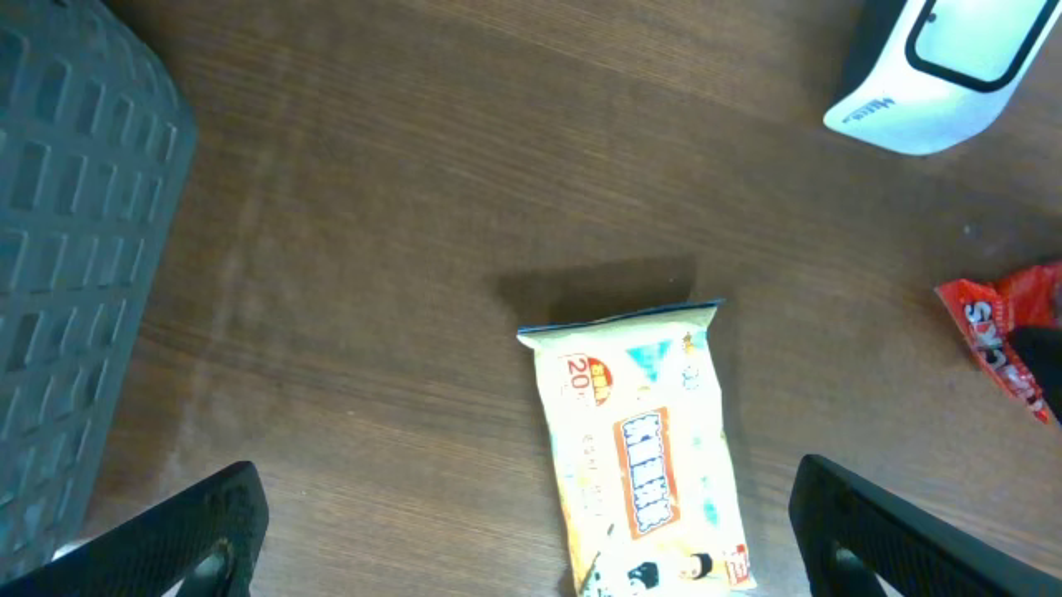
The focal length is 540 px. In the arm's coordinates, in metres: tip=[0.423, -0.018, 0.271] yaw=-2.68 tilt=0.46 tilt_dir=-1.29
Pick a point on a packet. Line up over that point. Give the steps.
Packet: at (628, 383)
Going straight down, the gripper lands at: (494, 344)
Offset right in the image ≈ 0.085 m
Offset up in the image ≈ -0.022 m
Image right, in the arm's axes = (cos(yaw), sin(yaw)) = (cos(-2.68), sin(-2.68)) = (-0.895, -0.445)
Image up, in the arm's axes = (-sin(yaw), cos(yaw)) = (0.445, -0.895)
Move = offset right · image right + offset up · image up = 0.085 · (-0.895, -0.445) + (-0.022) · (0.445, -0.895) = (-0.086, -0.018) m
New position = tip + move = (0.423, -0.018) + (-0.086, -0.018) = (0.337, -0.036) m
Length of the move = √((-0.086)² + (-0.018)²) = 0.088 m
Lined up before the move (within 0.02 m)? 0.088 ≥ 0.02, so no
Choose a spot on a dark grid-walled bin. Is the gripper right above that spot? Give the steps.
Dark grid-walled bin: at (97, 125)
Going straight down, the gripper lands at: (494, 344)
Offset right in the image ≈ -0.183 m
Offset up in the image ≈ 0.109 m
Image right, in the arm's axes = (cos(yaw), sin(yaw)) = (cos(-2.68), sin(-2.68)) = (-0.895, -0.445)
Image up, in the arm's axes = (-sin(yaw), cos(yaw)) = (0.445, -0.895)
Move = offset right · image right + offset up · image up = -0.183 · (-0.895, -0.445) + 0.109 · (0.445, -0.895) = (0.212, -0.016) m
New position = tip + move = (0.423, -0.018) + (0.212, -0.016) = (0.635, -0.034) m
Length of the move = √(0.212² + (-0.016)²) = 0.213 m
Lined up (within 0.02 m)? 0.213 ≥ 0.02, so no
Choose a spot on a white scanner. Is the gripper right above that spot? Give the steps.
White scanner: at (941, 55)
Going straight down, the gripper lands at: (494, 344)
Offset right in the image ≈ 0.272 m
Offset up in the image ≈ 0.186 m
Image right, in the arm's axes = (cos(yaw), sin(yaw)) = (cos(-2.68), sin(-2.68)) = (-0.895, -0.445)
Image up, in the arm's axes = (-sin(yaw), cos(yaw)) = (0.445, -0.895)
Move = offset right · image right + offset up · image up = 0.272 · (-0.895, -0.445) + 0.186 · (0.445, -0.895) = (-0.161, -0.288) m
New position = tip + move = (0.423, -0.018) + (-0.161, -0.288) = (0.262, -0.306) m
Length of the move = √((-0.161)² + (-0.288)²) = 0.330 m
Lined up (within 0.02 m)? 0.330 ≥ 0.02, so no
